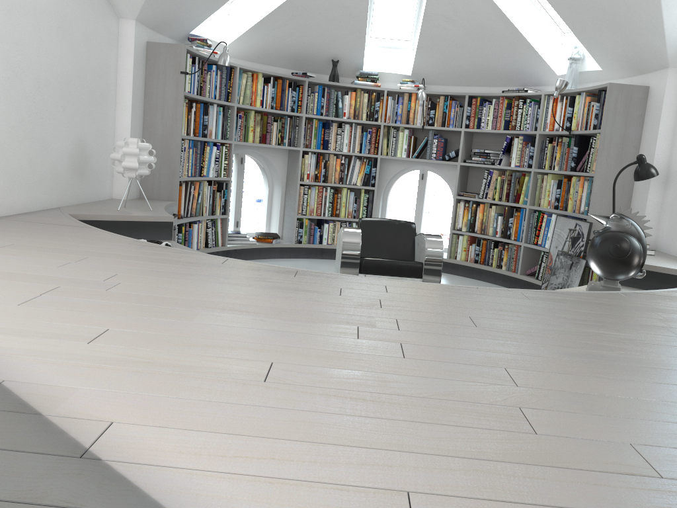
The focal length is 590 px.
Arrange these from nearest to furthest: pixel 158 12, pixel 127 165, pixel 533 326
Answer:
pixel 533 326, pixel 127 165, pixel 158 12

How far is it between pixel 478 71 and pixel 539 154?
1258mm

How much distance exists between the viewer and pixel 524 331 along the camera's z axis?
6.50ft

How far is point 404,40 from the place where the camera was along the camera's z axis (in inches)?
270

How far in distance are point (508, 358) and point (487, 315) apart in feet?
1.56

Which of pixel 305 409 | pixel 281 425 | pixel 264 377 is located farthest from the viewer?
pixel 264 377

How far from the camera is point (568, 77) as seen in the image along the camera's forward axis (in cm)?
569

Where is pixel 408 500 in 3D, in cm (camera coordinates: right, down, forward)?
(11, 42, 92)

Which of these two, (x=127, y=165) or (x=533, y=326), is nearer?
(x=533, y=326)

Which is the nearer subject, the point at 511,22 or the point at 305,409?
the point at 305,409

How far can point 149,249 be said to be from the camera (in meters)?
2.84

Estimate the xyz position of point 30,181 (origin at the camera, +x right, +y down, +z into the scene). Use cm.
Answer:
(-195, -35, 370)

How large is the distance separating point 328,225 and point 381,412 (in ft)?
18.8

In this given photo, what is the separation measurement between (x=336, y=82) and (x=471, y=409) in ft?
19.1

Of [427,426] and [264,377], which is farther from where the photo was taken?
[264,377]

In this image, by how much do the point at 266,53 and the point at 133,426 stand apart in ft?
19.2

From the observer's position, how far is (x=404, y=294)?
2367 mm

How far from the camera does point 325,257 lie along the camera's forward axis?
697 cm

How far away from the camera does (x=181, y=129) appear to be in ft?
16.9

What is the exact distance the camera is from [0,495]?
2.76 ft

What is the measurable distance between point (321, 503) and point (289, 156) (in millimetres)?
6214

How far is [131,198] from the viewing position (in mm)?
5065

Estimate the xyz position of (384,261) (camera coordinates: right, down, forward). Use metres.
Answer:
(0.37, 0.20, 4.68)
